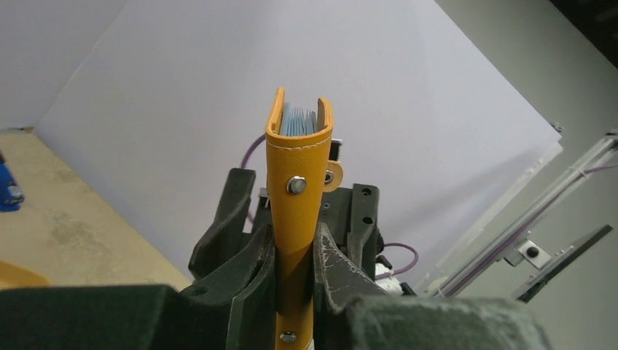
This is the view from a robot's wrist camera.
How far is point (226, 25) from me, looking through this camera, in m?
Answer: 0.754 m
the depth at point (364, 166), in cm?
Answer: 79.4 cm
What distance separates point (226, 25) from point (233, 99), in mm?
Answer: 177 mm
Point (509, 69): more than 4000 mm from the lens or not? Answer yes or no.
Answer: no
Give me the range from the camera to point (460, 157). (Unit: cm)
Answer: 78.6 cm
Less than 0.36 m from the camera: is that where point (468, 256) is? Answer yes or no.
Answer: no
